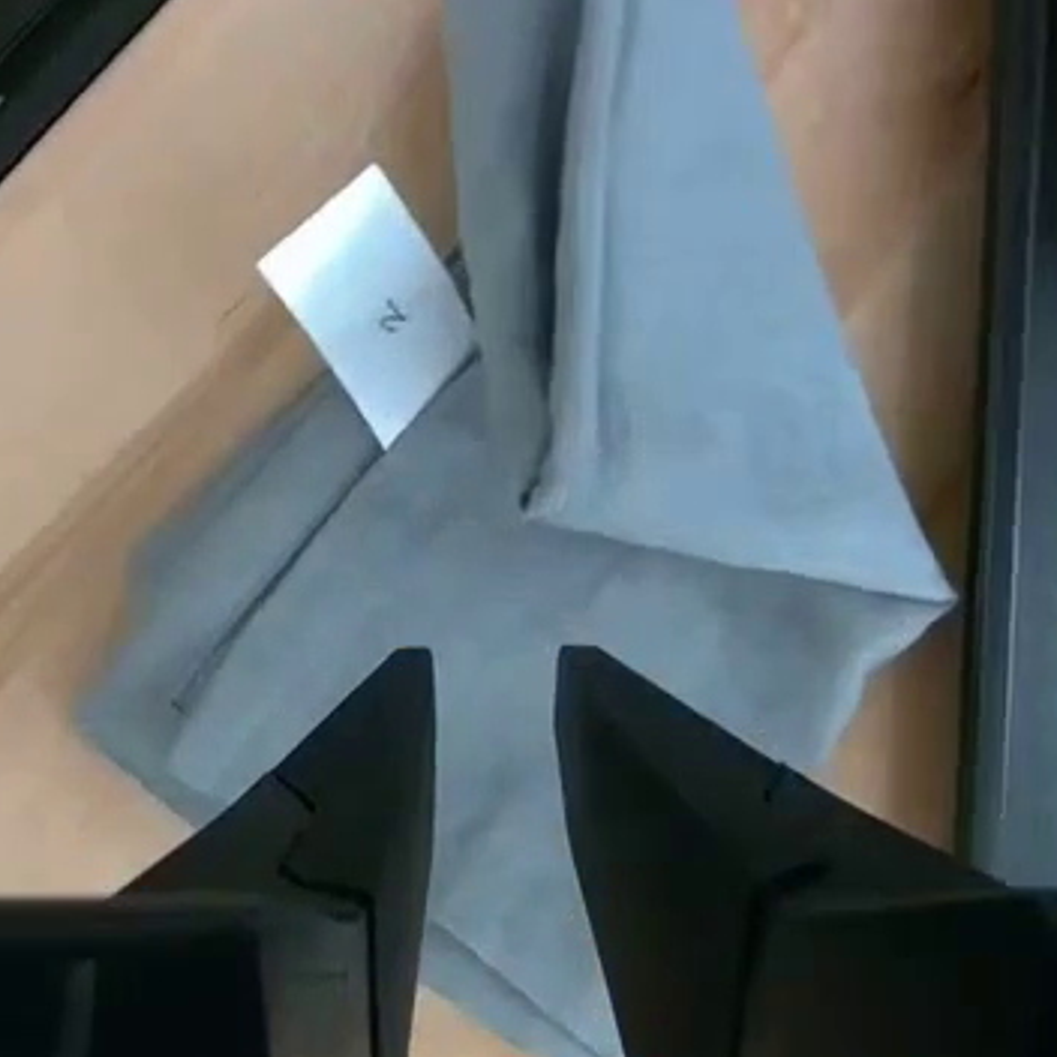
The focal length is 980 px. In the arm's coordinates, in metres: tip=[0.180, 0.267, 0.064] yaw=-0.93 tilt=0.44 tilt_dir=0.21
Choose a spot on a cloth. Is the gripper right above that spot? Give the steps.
Cloth: at (671, 388)
Where the gripper would land: (410, 654)
Gap right in the picture ~ 0.050 m
Gap up in the picture ~ 0.051 m
Picture right, in the arm's axes = (cos(yaw), sin(yaw)) = (cos(-0.93), sin(-0.93)) = (0.598, -0.802)
Picture up, in the arm's axes = (-sin(yaw), cos(yaw)) = (0.802, 0.598)
Move = gap right * picture right + gap up * picture up = 0.050 * (0.598, -0.802) + 0.051 * (0.802, 0.598) = (0.071, -0.010) m
Goal = tip + move = (0.180, 0.267) + (0.071, -0.010) = (0.251, 0.257) m
Length of the move = sqrt(0.071**2 + (-0.010)**2) = 0.072 m
Lined up (within 0.02 m)? 0.072 >= 0.02, so no
